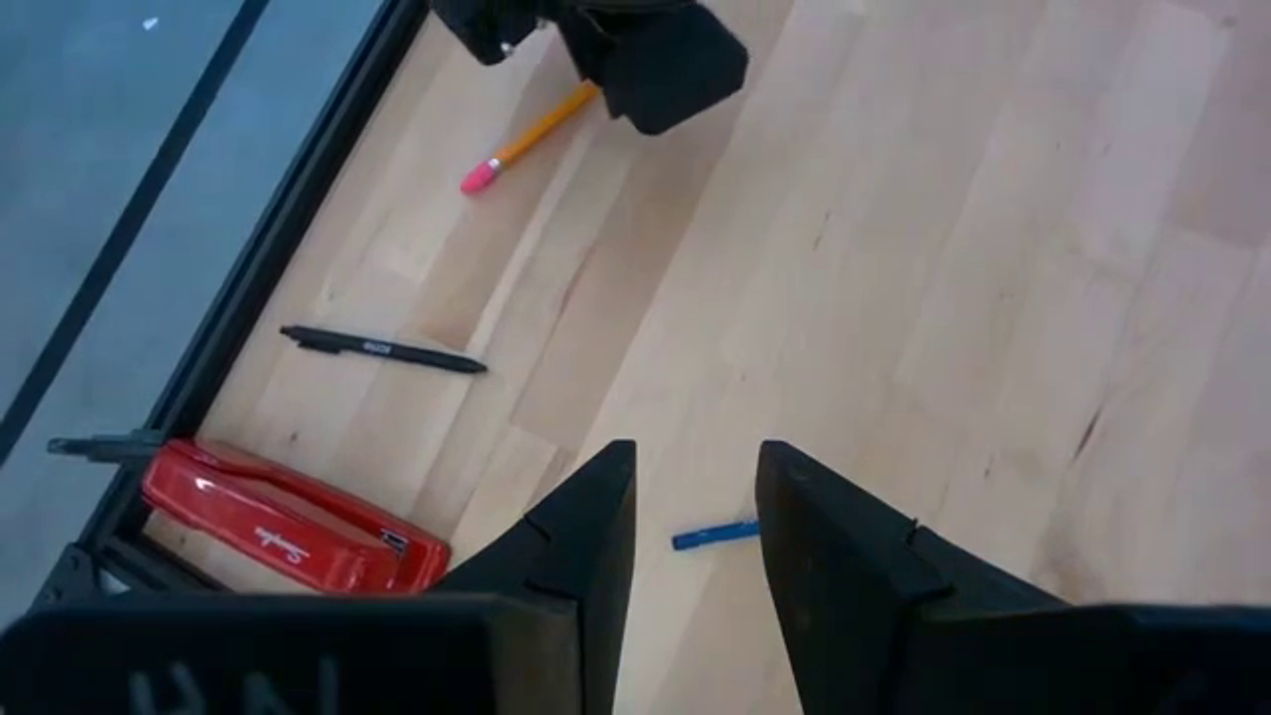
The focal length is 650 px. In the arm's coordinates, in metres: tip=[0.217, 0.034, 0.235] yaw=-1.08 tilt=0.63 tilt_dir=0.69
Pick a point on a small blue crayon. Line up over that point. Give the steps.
Small blue crayon: pixel (717, 535)
Going straight down, the gripper lands at: (730, 520)
Error right in the picture ≈ -0.007 m
Error up in the picture ≈ -0.007 m
Picture right, in the arm's axes = (cos(yaw), sin(yaw)) = (cos(-1.08), sin(-1.08)) = (0.471, -0.882)
Picture up, in the arm's axes = (-sin(yaw), cos(yaw)) = (0.882, 0.471)
Move = error right × picture right + error up × picture up = -0.007 × (0.471, -0.882) + (-0.007) × (0.882, 0.471) = (-0.009, 0.003) m
New position = tip + move = (0.217, 0.034) + (-0.009, 0.003) = (0.208, 0.037) m
Distance to move = √((-0.009)² + 0.003²) = 0.009 m
Lined up before the move (within 0.02 m)? 0.009 < 0.02, so yes
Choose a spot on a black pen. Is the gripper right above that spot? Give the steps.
Black pen: pixel (384, 352)
Going straight down, the gripper lands at: (730, 520)
Error right in the picture ≈ -0.211 m
Error up in the picture ≈ 0.105 m
Picture right, in the arm's axes = (cos(yaw), sin(yaw)) = (cos(-1.08), sin(-1.08)) = (0.471, -0.882)
Picture up, in the arm's axes = (-sin(yaw), cos(yaw)) = (0.882, 0.471)
Move = error right × picture right + error up × picture up = -0.211 × (0.471, -0.882) + 0.105 × (0.882, 0.471) = (-0.007, 0.236) m
New position = tip + move = (0.217, 0.034) + (-0.007, 0.236) = (0.210, 0.270) m
Distance to move = √((-0.007)² + 0.236²) = 0.236 m
Lined up (within 0.02 m)? 0.236 ≥ 0.02, so no
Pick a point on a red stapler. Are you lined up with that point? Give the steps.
Red stapler: pixel (279, 521)
Going straight down, the gripper lands at: (730, 520)
Error right in the picture ≈ -0.232 m
Error up in the picture ≈ 0.000 m
Picture right, in the arm's axes = (cos(yaw), sin(yaw)) = (cos(-1.08), sin(-1.08)) = (0.471, -0.882)
Picture up, in the arm's axes = (-sin(yaw), cos(yaw)) = (0.882, 0.471)
Move = error right × picture right + error up × picture up = -0.232 × (0.471, -0.882) + 0.000 × (0.882, 0.471) = (-0.109, 0.205) m
New position = tip + move = (0.217, 0.034) + (-0.109, 0.205) = (0.108, 0.239) m
Distance to move = √((-0.109)² + 0.205²) = 0.232 m
Lined up (within 0.02 m)? 0.232 ≥ 0.02, so no
